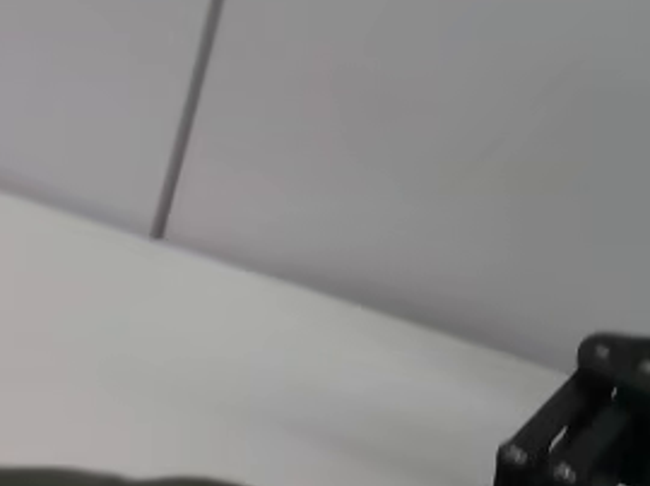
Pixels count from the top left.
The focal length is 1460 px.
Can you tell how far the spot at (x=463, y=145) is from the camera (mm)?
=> Its depth is about 770mm.
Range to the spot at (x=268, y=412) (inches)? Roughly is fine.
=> Looks like 25in.
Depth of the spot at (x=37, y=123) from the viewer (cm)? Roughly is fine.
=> 80cm or so.
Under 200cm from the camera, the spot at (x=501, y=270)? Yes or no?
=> Yes.
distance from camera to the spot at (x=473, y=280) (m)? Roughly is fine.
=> Somewhere near 0.79m.
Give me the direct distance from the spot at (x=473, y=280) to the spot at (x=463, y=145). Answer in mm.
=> Roughly 74mm in a straight line.
